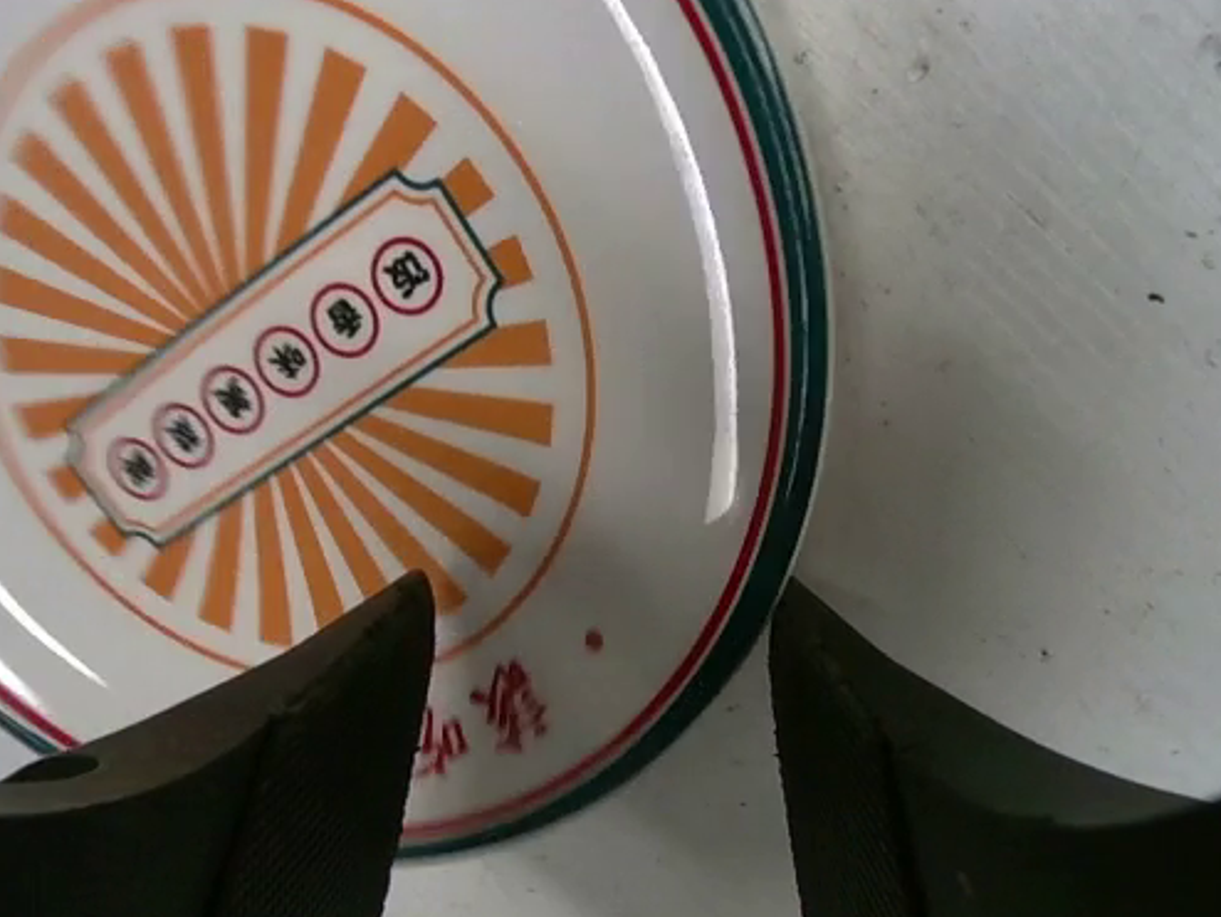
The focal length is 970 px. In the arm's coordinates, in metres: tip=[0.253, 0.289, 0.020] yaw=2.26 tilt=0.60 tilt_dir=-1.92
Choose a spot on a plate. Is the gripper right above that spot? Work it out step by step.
Plate: pixel (329, 243)
Spot straight below the gripper: (600, 599)
Gap right in the image: about -0.041 m
Gap up in the image: about 0.052 m
Image right, in the arm's axes = (cos(yaw), sin(yaw)) = (cos(2.26), sin(2.26)) = (-0.636, 0.772)
Image up, in the arm's axes = (-sin(yaw), cos(yaw)) = (-0.772, -0.636)
Move = gap right * image right + gap up * image up = -0.041 * (-0.636, 0.772) + 0.052 * (-0.772, -0.636) = (-0.014, -0.065) m
Goal = tip + move = (0.253, 0.289) + (-0.014, -0.065) = (0.239, 0.224) m
Length of the move = sqrt((-0.014)^2 + (-0.065)^2) = 0.066 m
Lined up (within 0.02 m)? 0.066 >= 0.02, so no
